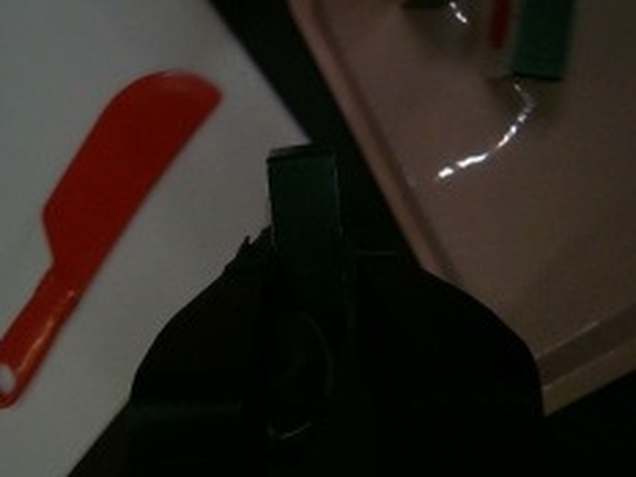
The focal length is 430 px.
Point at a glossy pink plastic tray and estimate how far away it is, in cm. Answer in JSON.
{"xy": [415, 108], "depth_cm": 20.6}
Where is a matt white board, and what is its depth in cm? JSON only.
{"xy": [45, 39], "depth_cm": 21.6}
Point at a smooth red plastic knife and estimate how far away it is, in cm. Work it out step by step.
Pixel: (105, 212)
Opposite edges: (45, 206), (111, 250)
Apparent size = sqrt((111 - 45)**2 + (250 - 206)**2) = 79 px
Physical size ~ 4.0 cm
Distance = focal length * physical size / apparent size = 430 * 4.0 / 79 = 21.8 cm
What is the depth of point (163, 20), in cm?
20.9
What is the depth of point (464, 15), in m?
0.198
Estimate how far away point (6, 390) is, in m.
0.252
